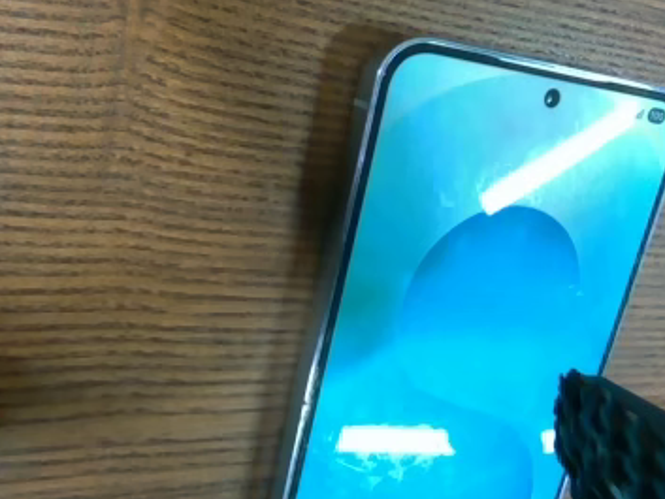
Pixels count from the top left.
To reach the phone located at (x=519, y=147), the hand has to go right.
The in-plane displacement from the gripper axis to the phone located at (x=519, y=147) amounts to 4.4 cm to the right and 3.0 cm up.
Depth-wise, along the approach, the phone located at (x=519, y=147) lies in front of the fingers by 3.2 cm.
